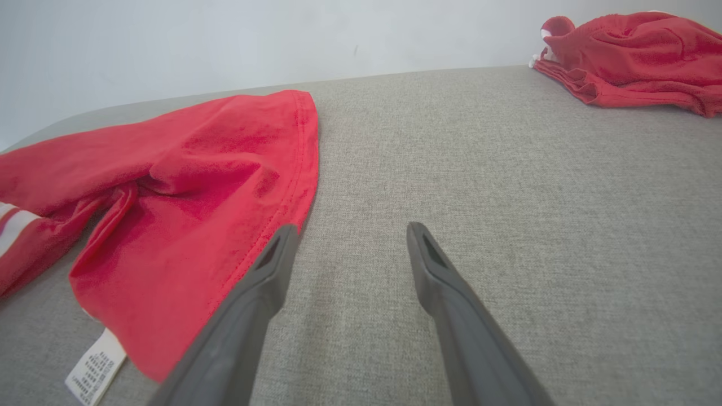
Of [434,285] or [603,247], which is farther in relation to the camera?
[603,247]

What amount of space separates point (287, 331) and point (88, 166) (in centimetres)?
17.7

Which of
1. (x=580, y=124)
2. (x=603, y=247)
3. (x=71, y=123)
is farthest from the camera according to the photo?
(x=71, y=123)

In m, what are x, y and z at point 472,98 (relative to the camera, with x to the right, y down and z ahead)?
(0.106, -0.097, 0.259)

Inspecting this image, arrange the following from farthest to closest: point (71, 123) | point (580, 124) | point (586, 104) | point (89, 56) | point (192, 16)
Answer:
point (89, 56) > point (192, 16) > point (71, 123) > point (586, 104) > point (580, 124)

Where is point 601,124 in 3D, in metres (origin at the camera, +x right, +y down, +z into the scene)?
(0.184, -0.058, 0.205)

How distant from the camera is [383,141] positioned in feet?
0.720

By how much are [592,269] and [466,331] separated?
0.100 meters

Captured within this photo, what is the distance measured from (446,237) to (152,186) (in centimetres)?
19.2

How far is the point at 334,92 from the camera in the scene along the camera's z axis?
327 mm

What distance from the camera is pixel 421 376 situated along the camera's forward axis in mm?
107

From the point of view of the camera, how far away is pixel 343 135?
23.3cm

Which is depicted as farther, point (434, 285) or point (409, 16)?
point (409, 16)

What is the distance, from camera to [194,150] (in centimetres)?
17.8

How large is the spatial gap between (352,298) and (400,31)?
0.495m

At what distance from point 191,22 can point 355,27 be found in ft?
1.044

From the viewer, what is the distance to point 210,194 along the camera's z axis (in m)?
0.177

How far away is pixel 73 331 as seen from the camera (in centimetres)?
14.5

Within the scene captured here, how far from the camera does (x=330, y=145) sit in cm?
22.4

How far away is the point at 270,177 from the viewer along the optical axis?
167mm

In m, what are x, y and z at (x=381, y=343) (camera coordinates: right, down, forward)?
(0.009, 0.061, 0.118)

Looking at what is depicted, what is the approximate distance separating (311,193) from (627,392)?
0.171 metres

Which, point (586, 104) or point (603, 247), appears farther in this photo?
point (586, 104)
